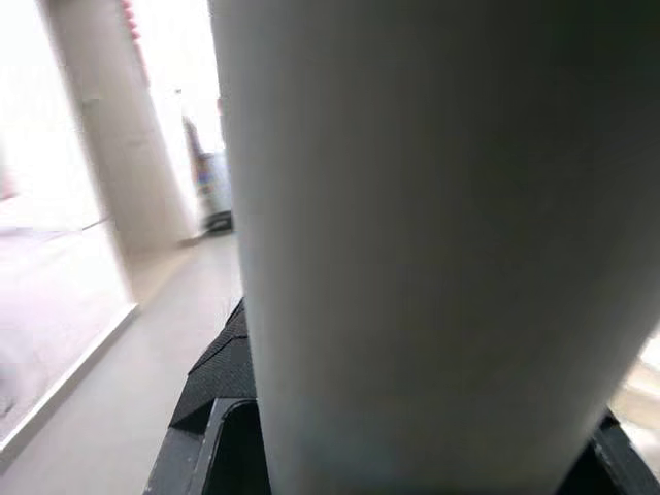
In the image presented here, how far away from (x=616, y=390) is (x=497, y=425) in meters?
0.019

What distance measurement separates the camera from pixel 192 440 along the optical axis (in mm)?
64

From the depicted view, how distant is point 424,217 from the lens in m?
0.041

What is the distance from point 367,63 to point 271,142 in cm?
1.4

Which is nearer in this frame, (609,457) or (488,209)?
(488,209)

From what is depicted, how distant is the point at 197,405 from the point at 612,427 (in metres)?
0.065

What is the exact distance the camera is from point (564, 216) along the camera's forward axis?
41 millimetres

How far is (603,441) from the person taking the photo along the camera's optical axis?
6.4 cm

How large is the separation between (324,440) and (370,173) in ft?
0.135

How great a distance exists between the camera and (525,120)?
37mm

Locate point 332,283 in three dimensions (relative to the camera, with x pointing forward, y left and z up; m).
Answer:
(0.047, 0.000, -0.005)

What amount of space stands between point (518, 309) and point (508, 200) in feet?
0.041

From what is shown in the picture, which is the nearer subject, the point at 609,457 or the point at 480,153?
the point at 480,153

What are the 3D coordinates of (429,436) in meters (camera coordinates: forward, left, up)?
(0.058, -0.014, -0.027)

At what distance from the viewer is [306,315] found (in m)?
0.050

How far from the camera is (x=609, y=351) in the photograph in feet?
0.168

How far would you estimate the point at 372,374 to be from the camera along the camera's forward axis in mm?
51

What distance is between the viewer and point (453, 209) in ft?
0.133

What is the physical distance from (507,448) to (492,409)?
0.033ft

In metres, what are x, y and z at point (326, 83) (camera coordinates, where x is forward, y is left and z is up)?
(0.039, 0.000, 0.015)
